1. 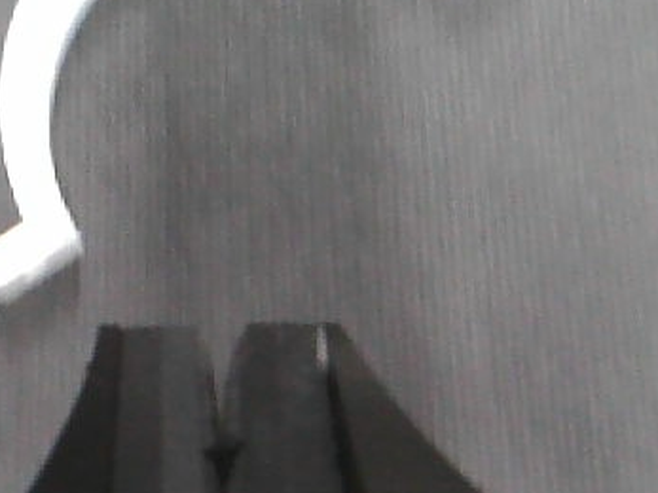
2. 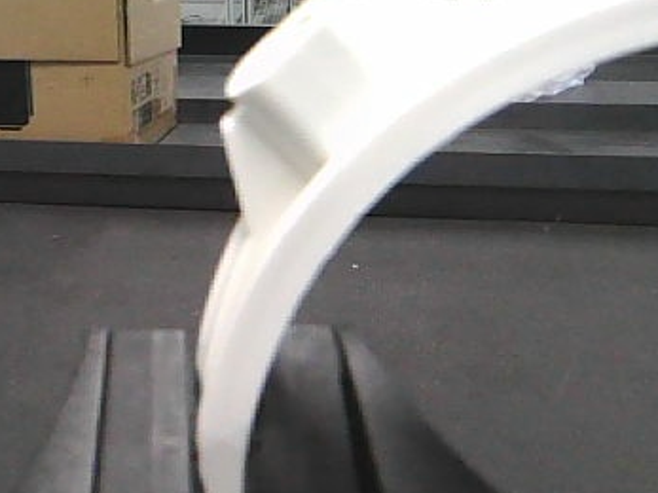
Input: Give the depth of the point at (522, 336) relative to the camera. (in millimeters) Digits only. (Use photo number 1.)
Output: 223
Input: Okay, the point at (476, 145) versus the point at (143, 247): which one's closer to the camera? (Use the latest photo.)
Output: point at (143, 247)
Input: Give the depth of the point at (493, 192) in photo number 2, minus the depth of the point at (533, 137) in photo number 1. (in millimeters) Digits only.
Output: 733
